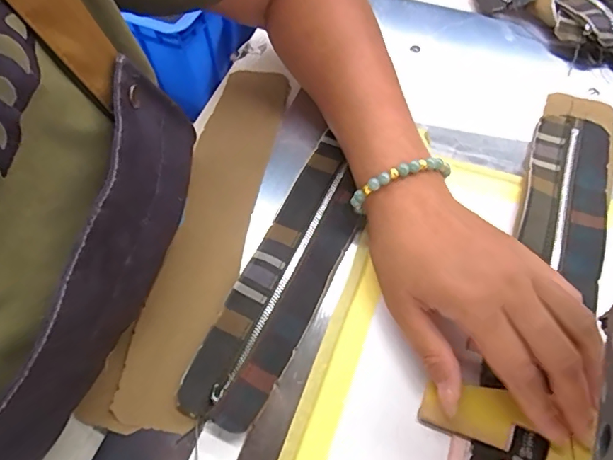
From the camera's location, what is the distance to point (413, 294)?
10.45 inches

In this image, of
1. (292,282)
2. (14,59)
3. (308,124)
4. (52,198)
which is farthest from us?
(308,124)

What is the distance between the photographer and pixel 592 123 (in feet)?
1.173

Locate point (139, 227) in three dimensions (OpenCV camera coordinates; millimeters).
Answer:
(-87, -1, 247)

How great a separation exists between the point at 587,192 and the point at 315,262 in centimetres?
19.7

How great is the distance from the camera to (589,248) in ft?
1.009

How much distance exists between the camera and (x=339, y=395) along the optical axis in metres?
0.277

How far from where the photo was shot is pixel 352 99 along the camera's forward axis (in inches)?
12.56

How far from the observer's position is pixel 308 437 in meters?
0.265

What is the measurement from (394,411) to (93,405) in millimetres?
175

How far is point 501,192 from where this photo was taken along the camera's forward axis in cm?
33.8

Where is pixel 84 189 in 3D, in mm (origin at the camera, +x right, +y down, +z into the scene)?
(-108, -20, 231)

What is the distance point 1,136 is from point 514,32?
406 millimetres

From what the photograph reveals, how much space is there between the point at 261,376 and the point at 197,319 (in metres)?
0.055

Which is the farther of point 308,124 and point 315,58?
point 308,124

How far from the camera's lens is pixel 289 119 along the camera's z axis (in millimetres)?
393

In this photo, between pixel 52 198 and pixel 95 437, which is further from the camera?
pixel 95 437

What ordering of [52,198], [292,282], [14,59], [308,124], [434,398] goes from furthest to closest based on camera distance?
1. [308,124]
2. [292,282]
3. [434,398]
4. [52,198]
5. [14,59]

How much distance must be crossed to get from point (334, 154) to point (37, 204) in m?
0.203

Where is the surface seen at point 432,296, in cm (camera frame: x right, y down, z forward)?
(6.9, 3.7, 25.9)

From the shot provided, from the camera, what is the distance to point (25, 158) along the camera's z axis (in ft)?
0.698

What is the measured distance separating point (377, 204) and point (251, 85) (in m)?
0.181

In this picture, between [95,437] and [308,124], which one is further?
[308,124]
